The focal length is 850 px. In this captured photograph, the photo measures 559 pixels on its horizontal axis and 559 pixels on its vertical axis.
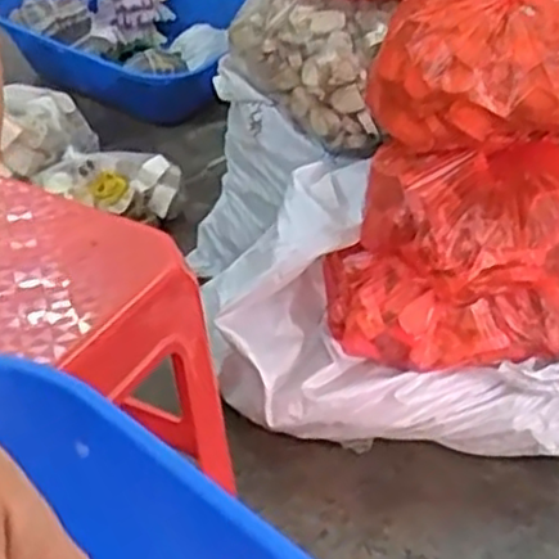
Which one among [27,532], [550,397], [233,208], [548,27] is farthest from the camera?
[233,208]

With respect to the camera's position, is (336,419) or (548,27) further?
(336,419)

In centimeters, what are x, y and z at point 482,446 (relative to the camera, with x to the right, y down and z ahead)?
(29.2, 24.0, 120.9)

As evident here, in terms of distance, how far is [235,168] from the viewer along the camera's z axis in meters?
1.46

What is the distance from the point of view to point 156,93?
1.96 meters

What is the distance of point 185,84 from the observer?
1.93 meters

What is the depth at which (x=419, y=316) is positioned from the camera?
1.12m

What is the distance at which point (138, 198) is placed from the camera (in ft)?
5.20

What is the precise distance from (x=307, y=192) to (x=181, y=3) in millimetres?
1248

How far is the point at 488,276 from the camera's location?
1.07m

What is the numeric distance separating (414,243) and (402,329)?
124 mm

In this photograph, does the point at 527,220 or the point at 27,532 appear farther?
the point at 527,220

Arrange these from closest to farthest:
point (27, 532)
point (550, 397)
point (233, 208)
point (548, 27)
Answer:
1. point (27, 532)
2. point (548, 27)
3. point (550, 397)
4. point (233, 208)

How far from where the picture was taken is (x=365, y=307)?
115.0cm

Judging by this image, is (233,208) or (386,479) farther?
(233,208)

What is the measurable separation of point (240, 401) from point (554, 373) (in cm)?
44.1

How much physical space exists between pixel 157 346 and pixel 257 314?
40.1 cm

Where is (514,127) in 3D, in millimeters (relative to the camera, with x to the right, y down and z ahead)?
(298, -192, 1057)

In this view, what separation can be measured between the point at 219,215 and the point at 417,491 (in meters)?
0.60

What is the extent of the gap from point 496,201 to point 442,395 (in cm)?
28.1

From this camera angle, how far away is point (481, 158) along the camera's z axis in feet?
3.62

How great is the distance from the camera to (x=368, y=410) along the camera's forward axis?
1.20 meters

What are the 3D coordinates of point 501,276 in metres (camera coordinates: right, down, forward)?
(0.284, -0.003, 1.068)
